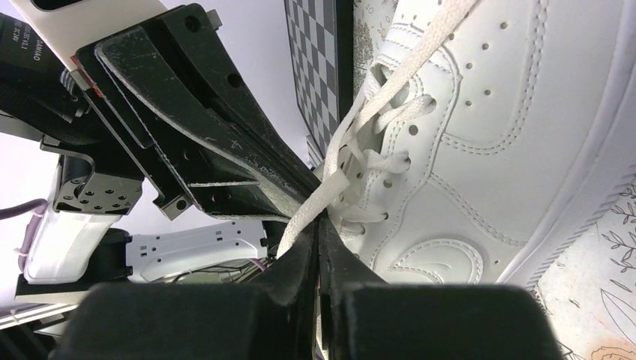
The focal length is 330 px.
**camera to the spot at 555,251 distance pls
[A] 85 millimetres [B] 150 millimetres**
[B]

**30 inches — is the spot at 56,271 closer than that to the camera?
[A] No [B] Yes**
[B]

